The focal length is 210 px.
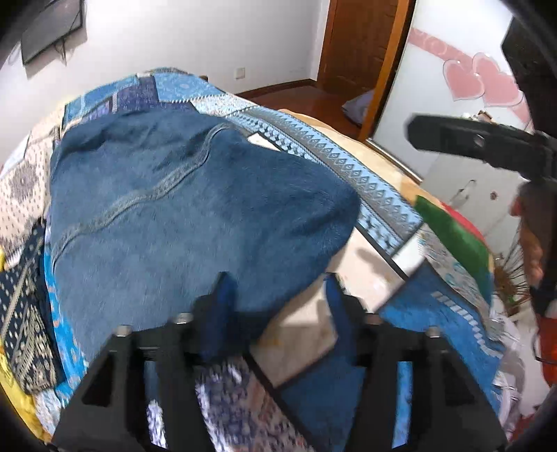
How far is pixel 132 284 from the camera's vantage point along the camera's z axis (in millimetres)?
102

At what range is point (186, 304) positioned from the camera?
4.20 inches

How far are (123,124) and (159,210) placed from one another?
0.11 m

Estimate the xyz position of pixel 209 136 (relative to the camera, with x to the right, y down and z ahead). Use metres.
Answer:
(-0.060, -0.075, 0.166)

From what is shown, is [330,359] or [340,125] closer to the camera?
[330,359]

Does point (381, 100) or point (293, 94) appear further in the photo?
point (293, 94)

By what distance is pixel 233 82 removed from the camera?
1.38m

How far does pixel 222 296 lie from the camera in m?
0.09

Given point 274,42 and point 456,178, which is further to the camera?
point 274,42

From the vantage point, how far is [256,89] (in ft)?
5.14

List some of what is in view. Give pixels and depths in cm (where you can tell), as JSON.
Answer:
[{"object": "patchwork bedspread", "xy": [348, 173], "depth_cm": 27.0}, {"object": "wooden door", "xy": [362, 45]}]

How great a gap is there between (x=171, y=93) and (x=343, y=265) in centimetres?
57.2

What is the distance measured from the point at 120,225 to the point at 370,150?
14.44 inches

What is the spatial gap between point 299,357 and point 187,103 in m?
0.56

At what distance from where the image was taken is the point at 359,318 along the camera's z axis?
0.250 ft

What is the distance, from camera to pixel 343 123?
1434 millimetres

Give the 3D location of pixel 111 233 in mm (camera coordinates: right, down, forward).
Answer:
(-119, 7, 118)

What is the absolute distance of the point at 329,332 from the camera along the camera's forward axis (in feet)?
0.52
